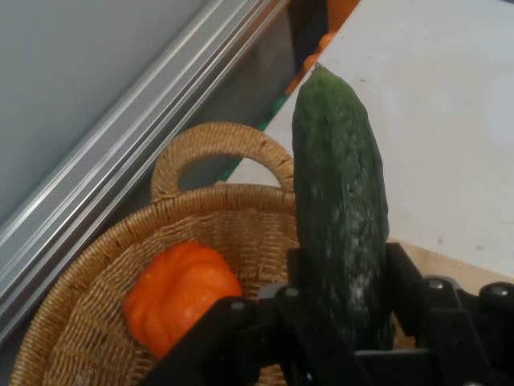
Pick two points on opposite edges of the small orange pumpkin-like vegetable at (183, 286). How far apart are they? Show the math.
Physical span ~ 8.0 cm
Edges: (128, 329), (223, 256)
Span in pixels = sqrt((223 - 128)**2 + (329 - 256)**2) = 120 px
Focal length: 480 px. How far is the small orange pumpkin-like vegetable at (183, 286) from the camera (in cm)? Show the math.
Distance from the camera = focal length * physical span / span in pixels = 480 * 8.0 / 120 = 32.0 cm
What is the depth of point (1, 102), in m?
0.401
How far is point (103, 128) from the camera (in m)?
0.484
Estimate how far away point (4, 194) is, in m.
0.434
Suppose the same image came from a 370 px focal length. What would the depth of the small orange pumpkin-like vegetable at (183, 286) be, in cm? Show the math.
Distance from the camera = focal length * physical span / span in pixels = 370 * 8.0 / 120 = 24.7 cm
